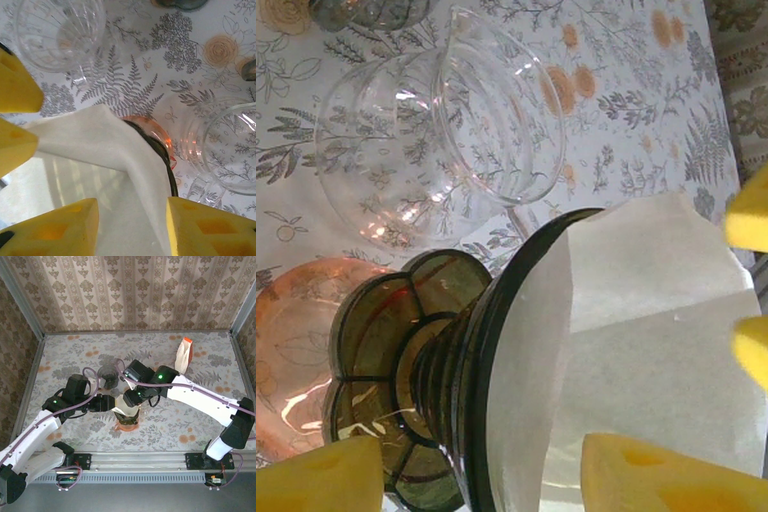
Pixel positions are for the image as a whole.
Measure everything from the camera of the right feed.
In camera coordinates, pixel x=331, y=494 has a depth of 65 millimetres.
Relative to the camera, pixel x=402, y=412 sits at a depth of 169 millimetres.
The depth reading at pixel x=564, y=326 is 100 millimetres.
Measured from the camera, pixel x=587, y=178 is 429 millimetres away.
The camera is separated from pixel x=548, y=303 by 103 millimetres.
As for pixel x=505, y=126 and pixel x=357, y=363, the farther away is pixel x=505, y=126.
